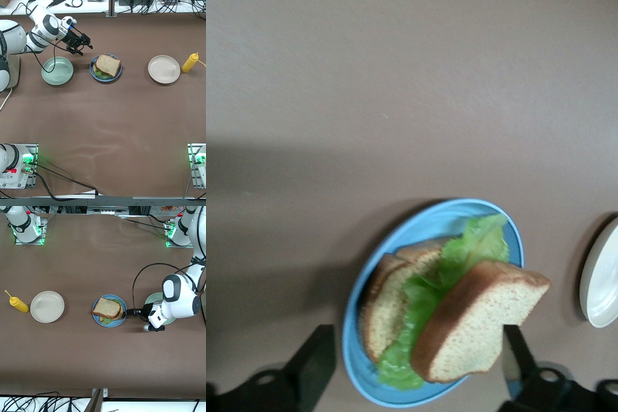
[request] Quick one: depth of the top slice at pixel (476,322)?
[reply] It's 8.7in away.
[request] Give me the range from the camera to the lettuce at pixel (459,261).
[reply] Depth: 10.9in.
[request] What's the as-the-crow-flies distance from the lettuce at pixel (459,261) to the top slice at pixel (476,322)?
[reply] Approximately 2.6in.
[request] What is the direct line distance between the spot at (287,25) and the spot at (371,316)?
[reply] Just about 7.8in.
[request] Which is the closer of the two, the spot at (305,148) or the spot at (371,316)?
[reply] Going with the spot at (305,148).
[request] So is the spot at (294,273) further from the camera than 4in, would you say? (Y/N)
[reply] Y
[request] I'd like the distance from the camera to the spot at (340,324).
[reply] That's 10.3in.
[request] What's the depth of the spot at (342,14) in this frame?
[reply] About 8.1in.
